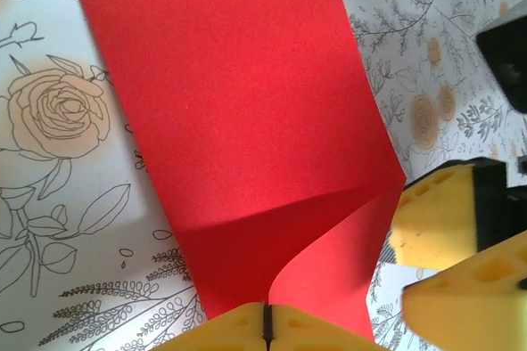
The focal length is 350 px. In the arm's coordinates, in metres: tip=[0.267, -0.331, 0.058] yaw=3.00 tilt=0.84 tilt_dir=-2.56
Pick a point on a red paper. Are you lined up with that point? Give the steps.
Red paper: at (241, 114)
Spot straight below the gripper: (198, 297)
Offset right in the image ~ 0.015 m
Offset up in the image ~ 0.067 m
Image right, in the arm's axes = (cos(yaw), sin(yaw)) = (cos(3.00), sin(3.00)) = (-0.990, 0.141)
Image up, in the arm's axes = (-sin(yaw), cos(yaw)) = (-0.141, -0.990)
Move = offset right * image right + offset up * image up = 0.015 * (-0.990, 0.141) + 0.067 * (-0.141, -0.990) = (-0.024, -0.064) m
Target = tip + move = (0.267, -0.331) + (-0.024, -0.064) = (0.243, -0.395) m
Distance to move = sqrt((-0.024)**2 + (-0.064)**2) = 0.068 m
Lined up (within 0.02 m)? 0.068 >= 0.02, so no
